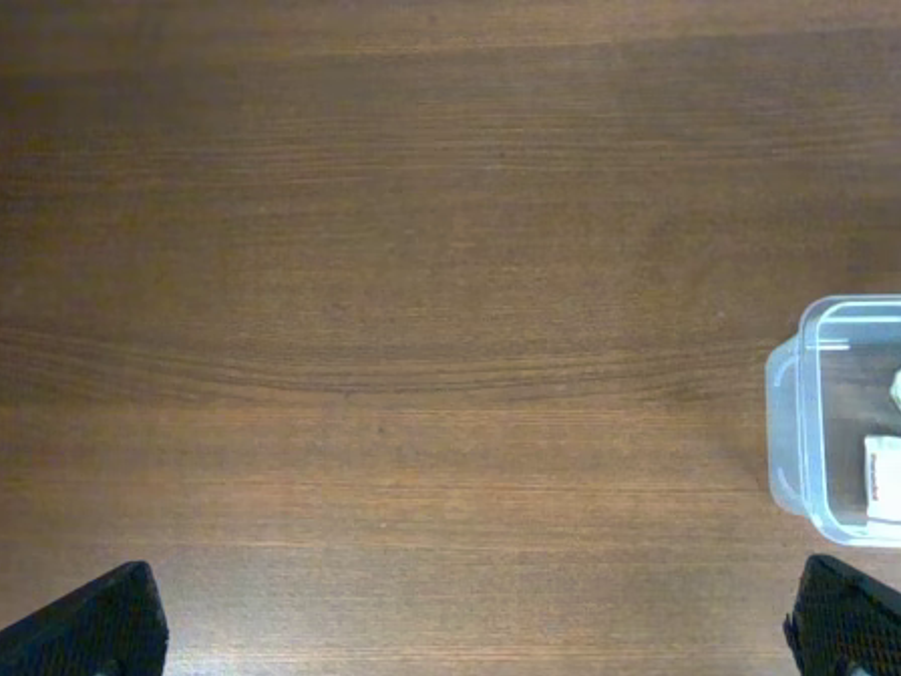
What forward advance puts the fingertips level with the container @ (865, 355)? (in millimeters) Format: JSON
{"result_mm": 331}
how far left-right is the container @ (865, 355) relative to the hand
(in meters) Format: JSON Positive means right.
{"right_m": 0.259}
